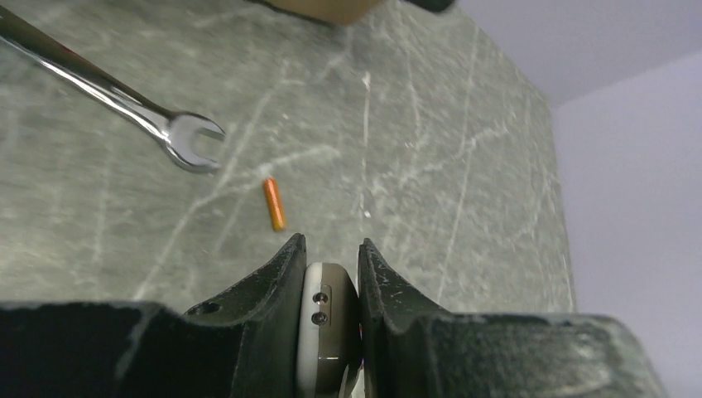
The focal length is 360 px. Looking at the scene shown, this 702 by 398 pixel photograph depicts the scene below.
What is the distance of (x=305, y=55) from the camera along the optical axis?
0.36 meters

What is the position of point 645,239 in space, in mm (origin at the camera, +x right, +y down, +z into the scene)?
(575, 74, 688)

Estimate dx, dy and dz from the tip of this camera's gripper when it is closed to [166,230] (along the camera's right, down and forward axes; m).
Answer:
(-0.119, 0.003, 0.094)

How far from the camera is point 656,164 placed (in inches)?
27.95

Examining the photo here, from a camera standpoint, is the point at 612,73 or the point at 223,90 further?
the point at 612,73

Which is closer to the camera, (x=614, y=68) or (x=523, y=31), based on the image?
(x=523, y=31)

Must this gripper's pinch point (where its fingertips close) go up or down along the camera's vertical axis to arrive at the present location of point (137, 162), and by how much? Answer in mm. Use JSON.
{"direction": "up", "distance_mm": 43}

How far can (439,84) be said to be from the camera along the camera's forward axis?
536mm

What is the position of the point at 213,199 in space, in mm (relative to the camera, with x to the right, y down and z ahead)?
(-103, -1, 270)

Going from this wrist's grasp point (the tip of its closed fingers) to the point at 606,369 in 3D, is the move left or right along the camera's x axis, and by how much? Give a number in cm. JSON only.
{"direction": "right", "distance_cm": 2.9}

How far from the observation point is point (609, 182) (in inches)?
30.02

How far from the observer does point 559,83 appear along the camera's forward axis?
2.712 ft

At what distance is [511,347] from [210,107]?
0.970 ft

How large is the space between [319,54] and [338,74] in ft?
0.10

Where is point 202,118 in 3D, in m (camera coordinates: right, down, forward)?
(-0.112, -0.062, 0.270)

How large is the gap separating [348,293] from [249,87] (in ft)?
0.80

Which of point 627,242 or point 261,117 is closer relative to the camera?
point 261,117

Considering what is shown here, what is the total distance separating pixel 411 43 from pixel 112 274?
1.510 ft

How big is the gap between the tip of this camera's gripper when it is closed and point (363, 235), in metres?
0.22

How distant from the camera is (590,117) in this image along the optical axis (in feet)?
2.72

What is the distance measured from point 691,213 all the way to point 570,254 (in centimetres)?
21.4

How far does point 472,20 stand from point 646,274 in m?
0.58

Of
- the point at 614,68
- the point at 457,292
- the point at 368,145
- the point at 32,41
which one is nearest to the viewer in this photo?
the point at 32,41

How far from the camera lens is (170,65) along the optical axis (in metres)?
0.27

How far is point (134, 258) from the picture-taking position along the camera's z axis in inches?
8.95

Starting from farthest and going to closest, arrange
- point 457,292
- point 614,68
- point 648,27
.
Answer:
point 614,68, point 648,27, point 457,292

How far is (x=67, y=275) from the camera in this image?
0.667ft
